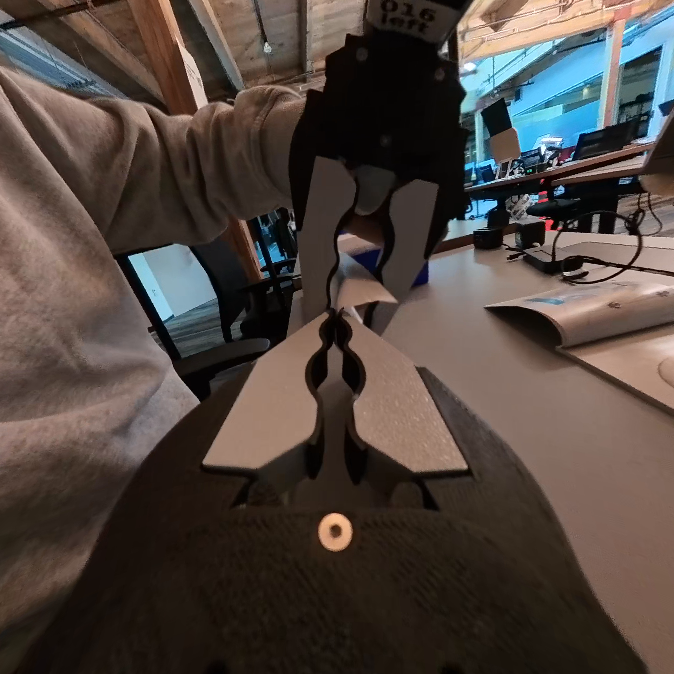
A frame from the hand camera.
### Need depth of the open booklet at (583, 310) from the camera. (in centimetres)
30.9 centimetres

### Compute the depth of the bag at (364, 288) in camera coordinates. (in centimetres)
15.0 centimetres

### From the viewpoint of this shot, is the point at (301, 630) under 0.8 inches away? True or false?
False

